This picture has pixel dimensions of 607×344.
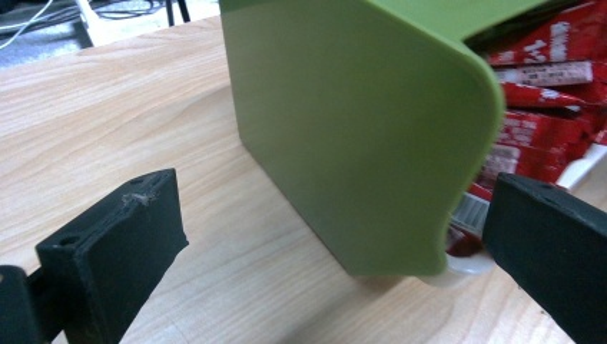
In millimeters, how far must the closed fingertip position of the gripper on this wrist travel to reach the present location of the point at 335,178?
16

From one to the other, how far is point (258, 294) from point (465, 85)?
0.134 meters

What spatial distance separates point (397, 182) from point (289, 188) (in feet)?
0.291

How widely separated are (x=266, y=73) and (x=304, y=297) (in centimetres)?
11.0

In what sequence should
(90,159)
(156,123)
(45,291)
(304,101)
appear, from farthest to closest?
1. (156,123)
2. (90,159)
3. (304,101)
4. (45,291)

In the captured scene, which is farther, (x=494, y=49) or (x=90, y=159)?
(x=90, y=159)

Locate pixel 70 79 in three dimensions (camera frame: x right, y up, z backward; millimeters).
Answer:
(-192, 76, -254)

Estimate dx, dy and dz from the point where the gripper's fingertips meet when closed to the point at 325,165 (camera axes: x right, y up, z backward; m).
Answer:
(0.000, 0.010, -0.017)

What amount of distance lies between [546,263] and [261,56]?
0.123 meters

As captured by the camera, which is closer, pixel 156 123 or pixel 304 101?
pixel 304 101

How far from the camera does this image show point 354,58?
3.48 inches

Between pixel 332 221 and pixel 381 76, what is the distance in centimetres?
8.2

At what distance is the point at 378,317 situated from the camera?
15.2cm

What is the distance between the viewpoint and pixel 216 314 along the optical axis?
149 mm

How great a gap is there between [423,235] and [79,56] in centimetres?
32.1

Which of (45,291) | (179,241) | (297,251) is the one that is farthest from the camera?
(297,251)

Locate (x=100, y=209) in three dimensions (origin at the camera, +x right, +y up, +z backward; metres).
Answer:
(-0.045, -0.008, -0.068)

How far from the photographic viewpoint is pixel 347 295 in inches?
6.20

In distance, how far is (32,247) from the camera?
0.542 ft

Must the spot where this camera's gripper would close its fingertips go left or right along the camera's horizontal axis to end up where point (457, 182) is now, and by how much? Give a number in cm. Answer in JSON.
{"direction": "right", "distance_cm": 2.9}

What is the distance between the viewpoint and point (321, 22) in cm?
9.4

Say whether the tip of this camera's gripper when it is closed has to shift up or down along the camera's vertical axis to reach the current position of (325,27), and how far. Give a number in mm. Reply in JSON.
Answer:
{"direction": "up", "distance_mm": 51}

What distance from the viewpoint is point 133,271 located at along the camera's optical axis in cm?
7.0

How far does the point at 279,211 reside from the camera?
0.186 meters

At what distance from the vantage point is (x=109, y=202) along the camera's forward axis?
7.1cm

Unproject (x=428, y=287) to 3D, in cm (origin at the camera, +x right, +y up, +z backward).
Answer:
(6.5, -6.0, -16.2)

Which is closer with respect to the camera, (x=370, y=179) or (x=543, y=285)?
(x=543, y=285)
